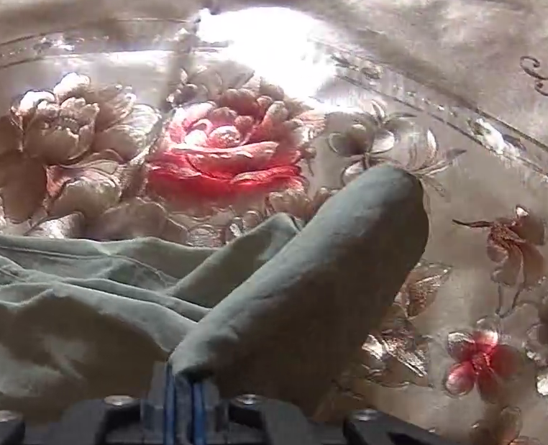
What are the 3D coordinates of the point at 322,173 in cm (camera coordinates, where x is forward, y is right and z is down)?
(29.4, 2.7, -2.7)

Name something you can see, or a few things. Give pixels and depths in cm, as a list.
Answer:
- shiny cream cover (509,68): 34.9 cm

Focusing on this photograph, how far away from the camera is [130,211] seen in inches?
11.59

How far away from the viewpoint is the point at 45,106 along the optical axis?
339 millimetres

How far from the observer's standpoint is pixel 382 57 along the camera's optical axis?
1.146 ft

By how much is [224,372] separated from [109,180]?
0.678 feet

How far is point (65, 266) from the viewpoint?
0.26 meters

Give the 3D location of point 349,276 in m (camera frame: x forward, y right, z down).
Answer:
(0.150, 0.022, 0.015)

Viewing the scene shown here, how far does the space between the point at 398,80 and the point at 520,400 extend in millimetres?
209

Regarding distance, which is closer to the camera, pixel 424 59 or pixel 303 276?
pixel 303 276

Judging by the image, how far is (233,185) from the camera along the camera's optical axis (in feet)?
0.97

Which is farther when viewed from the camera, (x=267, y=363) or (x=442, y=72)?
(x=442, y=72)

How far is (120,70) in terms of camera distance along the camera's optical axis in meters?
0.35

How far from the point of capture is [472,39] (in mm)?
362

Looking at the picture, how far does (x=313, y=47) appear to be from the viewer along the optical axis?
351 mm

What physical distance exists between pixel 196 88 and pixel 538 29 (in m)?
0.27
